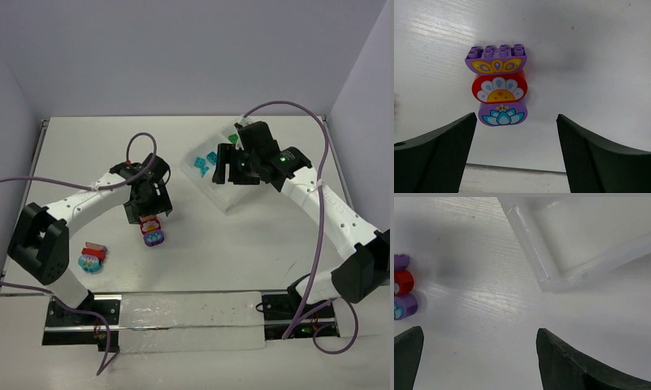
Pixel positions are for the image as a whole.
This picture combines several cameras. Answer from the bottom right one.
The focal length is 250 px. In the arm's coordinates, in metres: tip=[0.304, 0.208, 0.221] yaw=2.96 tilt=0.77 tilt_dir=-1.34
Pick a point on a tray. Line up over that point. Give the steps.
Tray: pixel (533, 261)
Going straight down, the gripper lands at: (540, 290)
Error right in the image ≈ -0.003 m
Error up in the image ≈ 0.039 m
Image right, in the arm's axes = (cos(yaw), sin(yaw)) = (cos(2.96), sin(2.96)) = (-0.984, 0.181)
Image up, in the arm's axes = (-sin(yaw), cos(yaw)) = (-0.181, -0.984)
Move = error right × image right + error up × image up = -0.003 × (-0.984, 0.181) + 0.039 × (-0.181, -0.984) = (-0.004, -0.039) m
Target = tip + move = (0.304, 0.208) + (-0.004, -0.039) = (0.300, 0.169) m
Length of the move = √((-0.004)² + (-0.039)²) = 0.039 m
Lined up already (within 0.02 m)? 0.039 ≥ 0.02, so no
